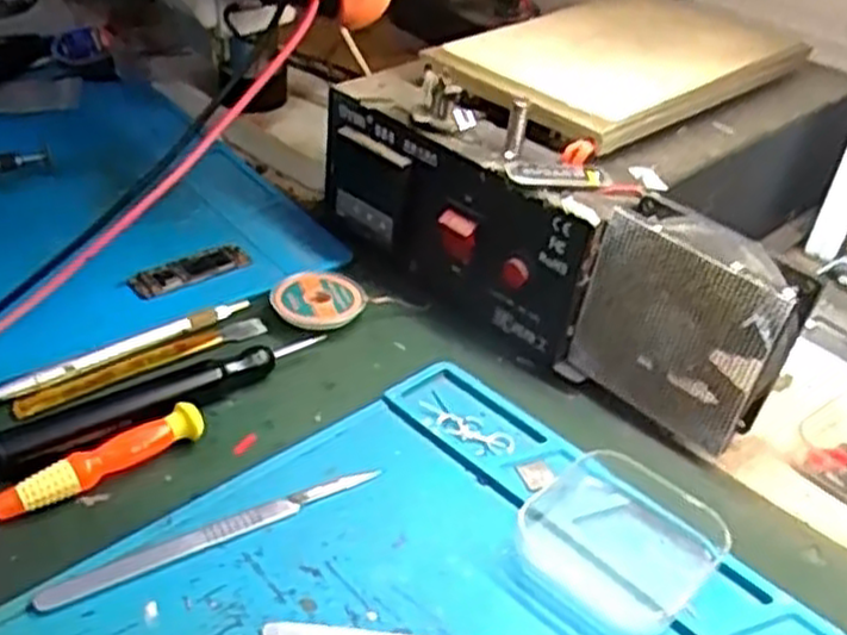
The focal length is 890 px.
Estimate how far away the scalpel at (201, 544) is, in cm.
32.8
